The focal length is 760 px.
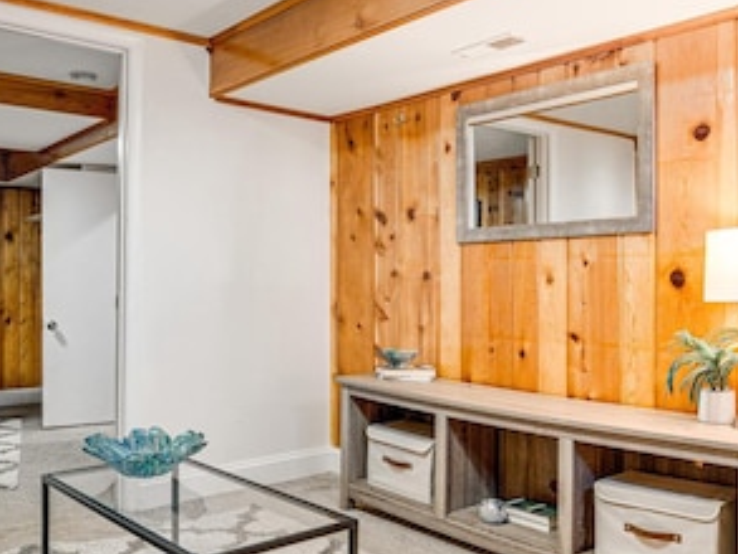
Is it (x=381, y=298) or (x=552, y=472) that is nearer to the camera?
(x=552, y=472)

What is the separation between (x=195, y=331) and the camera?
3.74 metres

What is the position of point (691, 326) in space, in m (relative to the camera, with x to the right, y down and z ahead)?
(1.14, 0.18, 2.77)

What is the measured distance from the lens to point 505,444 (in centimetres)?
331

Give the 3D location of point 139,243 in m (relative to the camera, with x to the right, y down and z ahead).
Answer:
(-1.09, -0.16, 3.53)

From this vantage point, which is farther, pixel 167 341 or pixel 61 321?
pixel 61 321

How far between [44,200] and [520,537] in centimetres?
447

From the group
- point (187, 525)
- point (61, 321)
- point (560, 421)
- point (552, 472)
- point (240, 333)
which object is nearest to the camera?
point (187, 525)

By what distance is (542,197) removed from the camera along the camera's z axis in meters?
3.27

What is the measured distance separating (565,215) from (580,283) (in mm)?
285

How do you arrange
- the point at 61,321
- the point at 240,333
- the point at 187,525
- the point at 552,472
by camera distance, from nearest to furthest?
1. the point at 187,525
2. the point at 552,472
3. the point at 240,333
4. the point at 61,321

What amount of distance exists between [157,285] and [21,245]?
3728 mm

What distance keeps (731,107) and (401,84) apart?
145 centimetres

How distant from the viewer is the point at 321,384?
14.0 feet

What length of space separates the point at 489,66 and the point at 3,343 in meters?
5.15

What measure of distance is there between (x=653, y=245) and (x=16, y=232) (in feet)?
18.5

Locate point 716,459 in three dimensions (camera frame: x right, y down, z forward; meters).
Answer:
(1.00, 0.53, 2.25)

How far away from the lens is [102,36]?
11.1 ft

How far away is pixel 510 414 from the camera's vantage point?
278 cm

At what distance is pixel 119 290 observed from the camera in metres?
3.55

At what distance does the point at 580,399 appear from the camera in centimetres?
309

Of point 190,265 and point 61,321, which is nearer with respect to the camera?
point 190,265

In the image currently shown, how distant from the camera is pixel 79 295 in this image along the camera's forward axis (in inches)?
227
